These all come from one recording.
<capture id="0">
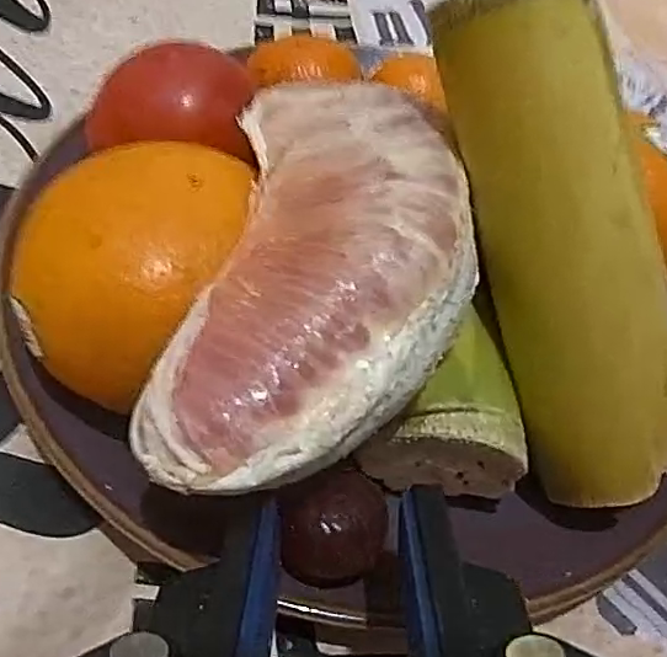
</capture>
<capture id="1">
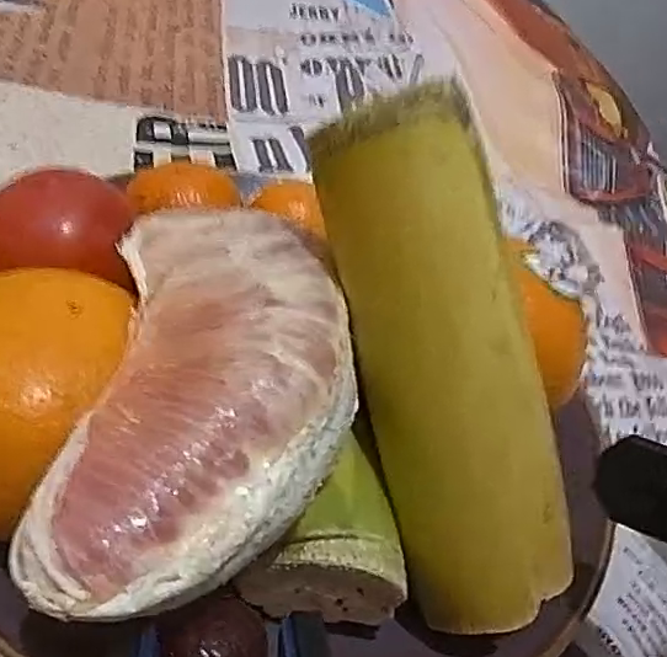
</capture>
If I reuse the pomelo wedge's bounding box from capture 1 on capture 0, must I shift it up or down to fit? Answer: Up.
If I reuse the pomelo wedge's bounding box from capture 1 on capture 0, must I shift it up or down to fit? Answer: Up.
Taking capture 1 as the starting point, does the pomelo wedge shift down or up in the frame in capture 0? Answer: Up.
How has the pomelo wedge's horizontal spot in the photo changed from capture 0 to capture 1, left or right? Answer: Left.
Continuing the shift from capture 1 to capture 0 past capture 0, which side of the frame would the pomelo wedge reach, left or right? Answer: Right.
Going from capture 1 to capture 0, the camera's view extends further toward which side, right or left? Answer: Left.
